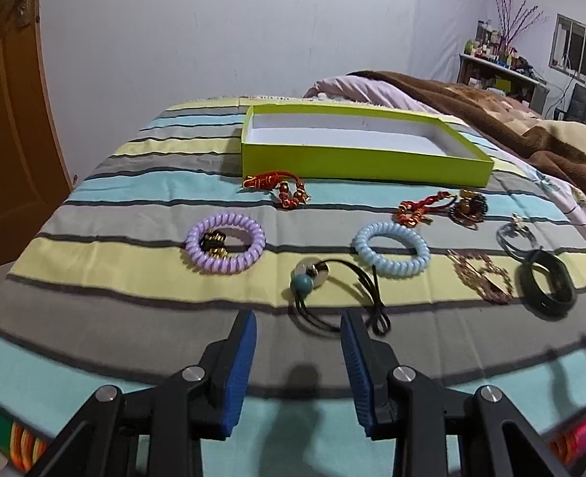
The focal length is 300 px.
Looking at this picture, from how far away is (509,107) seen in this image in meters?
1.02

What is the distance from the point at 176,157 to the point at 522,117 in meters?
1.36

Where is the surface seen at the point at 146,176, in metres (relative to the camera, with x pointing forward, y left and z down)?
(0.272, 0.148, -0.063)

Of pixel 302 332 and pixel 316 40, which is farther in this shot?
pixel 316 40

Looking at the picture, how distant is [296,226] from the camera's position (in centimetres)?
22.3

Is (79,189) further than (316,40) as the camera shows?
No

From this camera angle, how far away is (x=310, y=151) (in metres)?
0.26

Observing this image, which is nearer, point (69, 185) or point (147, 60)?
point (69, 185)

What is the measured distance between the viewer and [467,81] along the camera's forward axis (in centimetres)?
195.0

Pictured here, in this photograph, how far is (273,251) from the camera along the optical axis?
0.20 m

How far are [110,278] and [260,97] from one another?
0.45 m

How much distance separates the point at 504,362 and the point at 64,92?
1.46m

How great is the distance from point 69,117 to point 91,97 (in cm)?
13.1

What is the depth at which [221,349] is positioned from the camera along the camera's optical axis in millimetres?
89

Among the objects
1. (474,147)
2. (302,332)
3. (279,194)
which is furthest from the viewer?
(474,147)

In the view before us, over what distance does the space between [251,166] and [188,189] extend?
0.06 meters

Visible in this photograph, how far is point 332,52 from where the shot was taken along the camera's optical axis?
1366 millimetres

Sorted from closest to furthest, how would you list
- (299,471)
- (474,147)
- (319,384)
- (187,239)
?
1. (299,471)
2. (319,384)
3. (187,239)
4. (474,147)

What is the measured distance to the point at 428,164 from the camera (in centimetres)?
27.3

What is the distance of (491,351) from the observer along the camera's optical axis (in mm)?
137

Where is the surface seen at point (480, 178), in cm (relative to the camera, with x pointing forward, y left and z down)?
(28.9, -21.4, -6.8)

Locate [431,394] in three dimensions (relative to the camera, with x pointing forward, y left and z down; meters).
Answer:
(0.065, -0.037, 0.041)

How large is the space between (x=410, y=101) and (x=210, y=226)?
2.108ft
